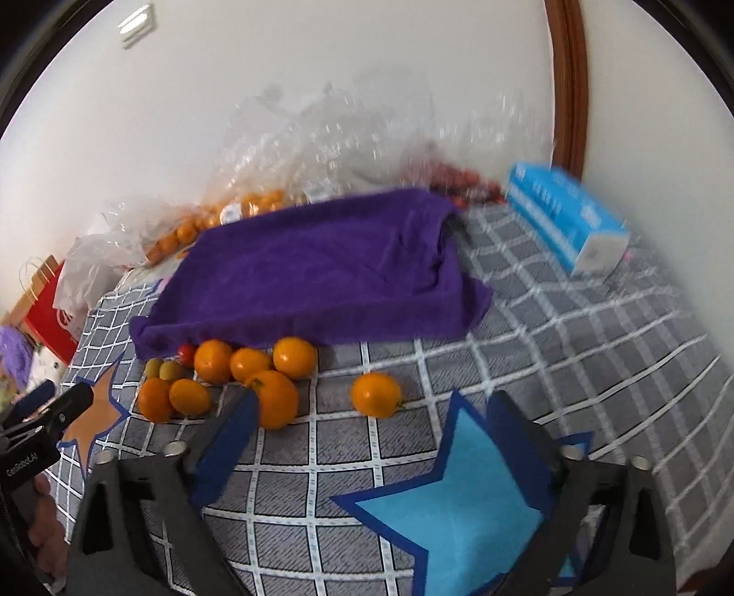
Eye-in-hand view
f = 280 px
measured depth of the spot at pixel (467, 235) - 12.2 inches.
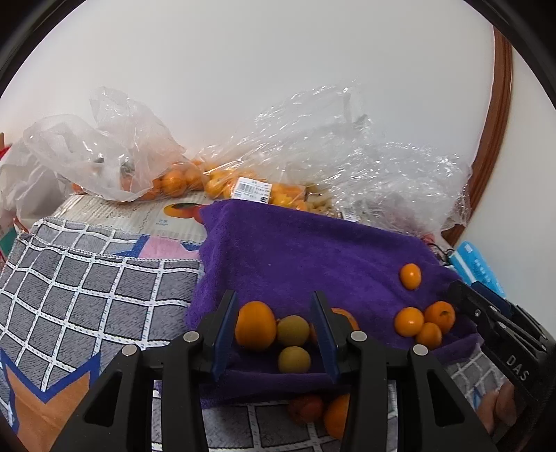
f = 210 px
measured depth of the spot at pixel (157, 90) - 10.6 inches.
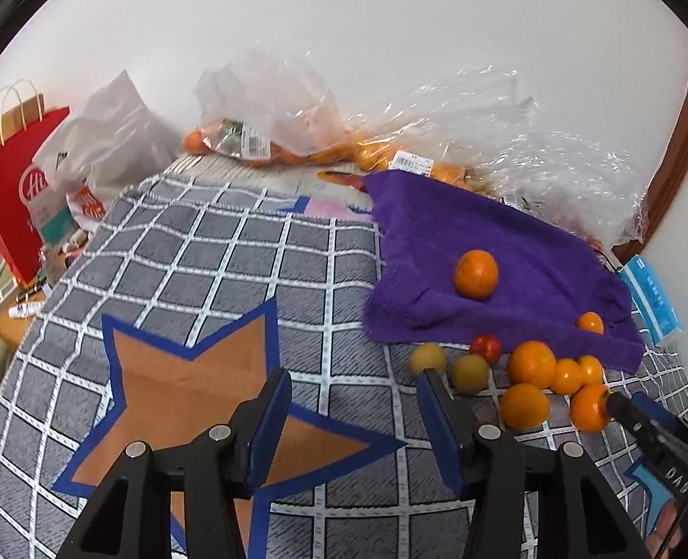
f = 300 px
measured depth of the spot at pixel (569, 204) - 13.5 inches.
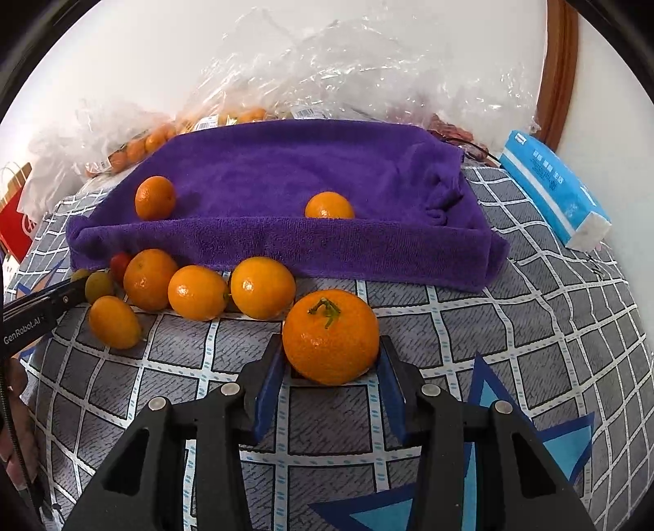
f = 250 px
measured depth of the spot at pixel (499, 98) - 10.3 inches.
